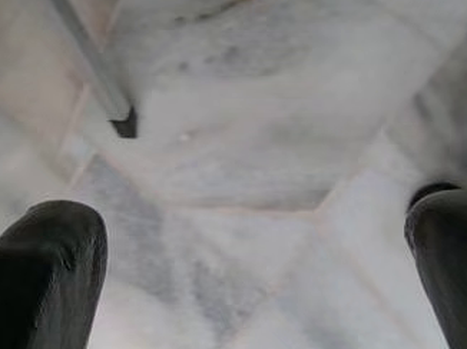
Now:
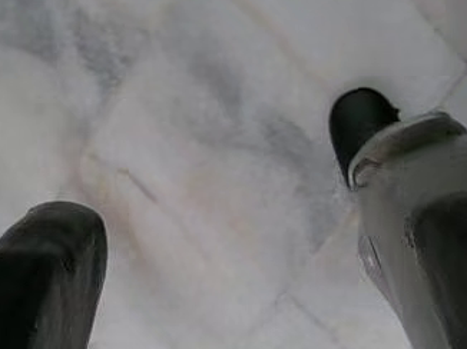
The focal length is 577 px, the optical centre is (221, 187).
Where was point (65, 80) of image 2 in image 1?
[180, 323]
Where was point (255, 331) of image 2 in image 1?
out of view
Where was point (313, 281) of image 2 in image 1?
out of view
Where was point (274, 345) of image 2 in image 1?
out of view
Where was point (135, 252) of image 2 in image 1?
out of view
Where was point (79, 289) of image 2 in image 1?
on the gripper
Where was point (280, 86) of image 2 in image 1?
out of view
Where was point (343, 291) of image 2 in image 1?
out of view
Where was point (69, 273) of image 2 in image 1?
on the gripper
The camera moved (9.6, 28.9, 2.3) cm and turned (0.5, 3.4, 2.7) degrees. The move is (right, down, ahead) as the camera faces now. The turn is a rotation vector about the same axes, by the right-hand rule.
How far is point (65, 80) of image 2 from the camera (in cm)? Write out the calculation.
In image 1: (180, 323)
Lens distortion: small
Without the rotation = (180, 323) rotated by (-0.5, -3.4, -2.7) degrees = (152, 332)
Shift in y = 332 - 80 = 252 px
Pixels from centre = 332 - 187 = 145 px
Depth = (focal length · move down - pixels from centre · move ahead) / shift = (577 · 28.9 - 145 · 2.3) / 252 = (16675.3 - 333.5) / 252 = 16341.8 / 252 = 64.8 cm
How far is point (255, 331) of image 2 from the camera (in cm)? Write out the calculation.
In image 1: out of view, so can't triangulate
Estimated depth ≈ 65.7 cm
